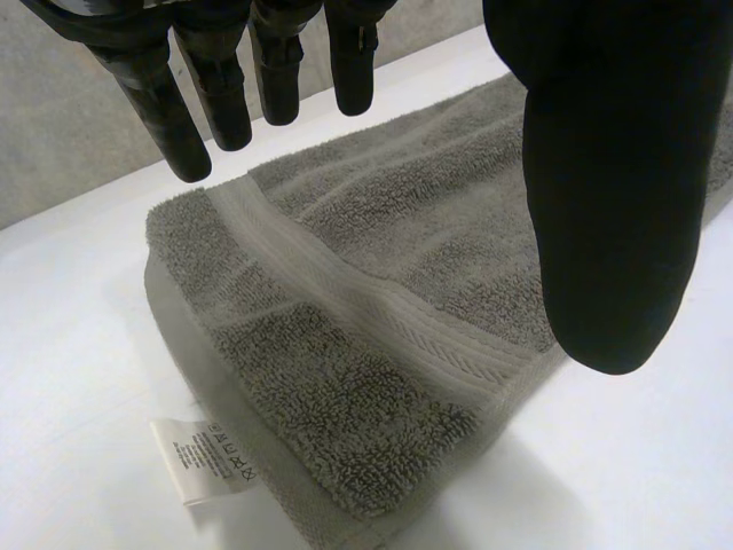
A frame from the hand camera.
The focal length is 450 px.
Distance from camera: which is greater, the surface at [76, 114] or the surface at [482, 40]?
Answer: The surface at [482, 40].
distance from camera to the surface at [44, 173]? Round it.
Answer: 0.63 meters.
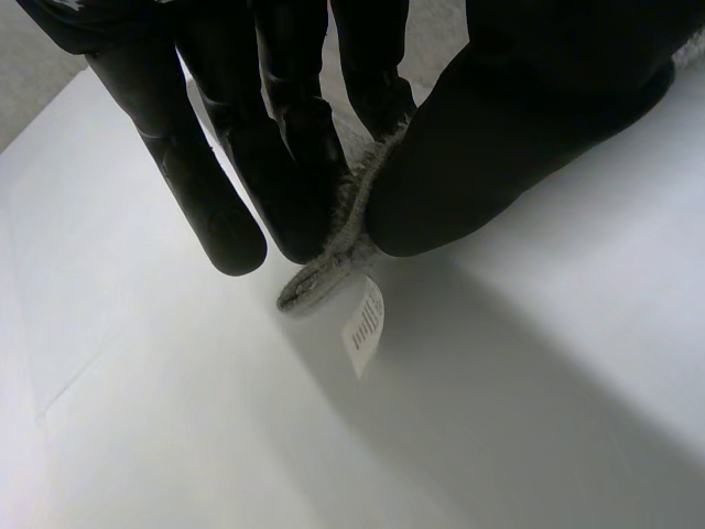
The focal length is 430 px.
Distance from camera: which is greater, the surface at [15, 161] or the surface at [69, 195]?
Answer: The surface at [15, 161].
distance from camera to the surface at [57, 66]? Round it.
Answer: 0.62 meters.
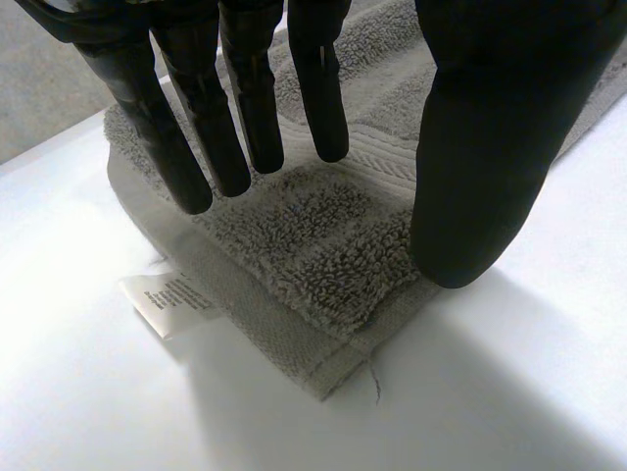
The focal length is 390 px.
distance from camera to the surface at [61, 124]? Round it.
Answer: 0.62 meters.
